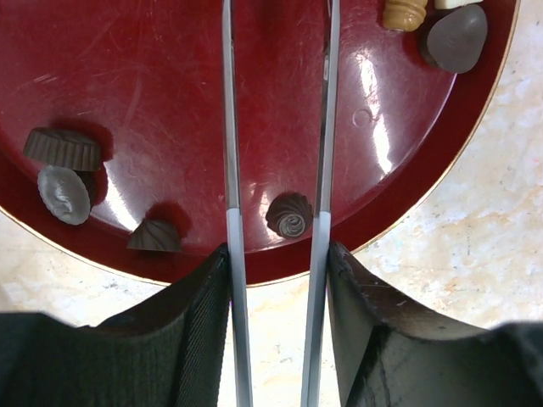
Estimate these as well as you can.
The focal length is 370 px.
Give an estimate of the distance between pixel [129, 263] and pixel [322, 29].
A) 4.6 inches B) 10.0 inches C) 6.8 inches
C)
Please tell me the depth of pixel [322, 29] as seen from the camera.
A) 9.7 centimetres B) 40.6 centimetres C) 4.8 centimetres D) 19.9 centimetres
D)
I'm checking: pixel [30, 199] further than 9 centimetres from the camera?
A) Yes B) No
A)
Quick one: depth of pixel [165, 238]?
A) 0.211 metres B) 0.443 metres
A)
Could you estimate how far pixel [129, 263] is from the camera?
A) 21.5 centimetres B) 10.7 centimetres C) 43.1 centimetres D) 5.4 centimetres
A)
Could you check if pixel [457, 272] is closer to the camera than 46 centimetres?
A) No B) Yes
B)
